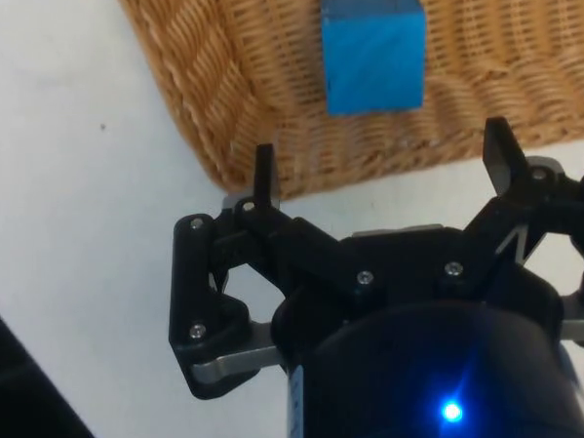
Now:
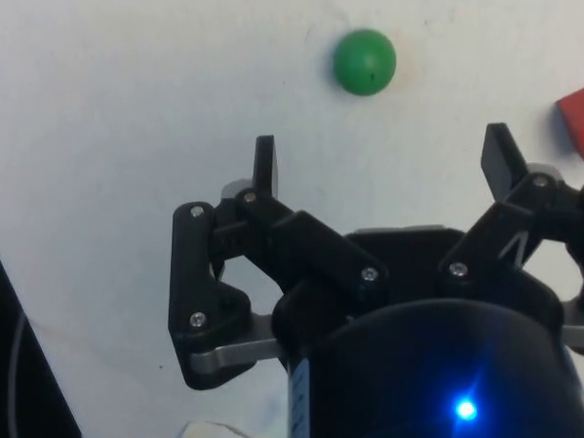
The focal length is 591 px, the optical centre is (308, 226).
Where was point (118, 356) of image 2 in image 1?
out of view
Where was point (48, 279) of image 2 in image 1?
out of view
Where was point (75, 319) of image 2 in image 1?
out of view
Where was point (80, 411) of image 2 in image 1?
out of view
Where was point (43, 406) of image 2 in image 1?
out of view
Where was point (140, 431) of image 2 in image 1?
out of view
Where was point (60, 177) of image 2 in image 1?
out of view
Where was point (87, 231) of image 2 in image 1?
out of view
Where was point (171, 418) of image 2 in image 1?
out of view
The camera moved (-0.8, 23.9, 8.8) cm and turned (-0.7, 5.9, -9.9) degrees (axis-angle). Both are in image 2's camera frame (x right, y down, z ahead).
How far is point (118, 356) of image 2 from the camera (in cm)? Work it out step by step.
Same point in image 1: out of view, so can't triangulate
Depth ~ 62.3 cm
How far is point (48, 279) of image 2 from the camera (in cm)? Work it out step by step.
Same point in image 1: out of view, so can't triangulate
Depth ~ 56.7 cm
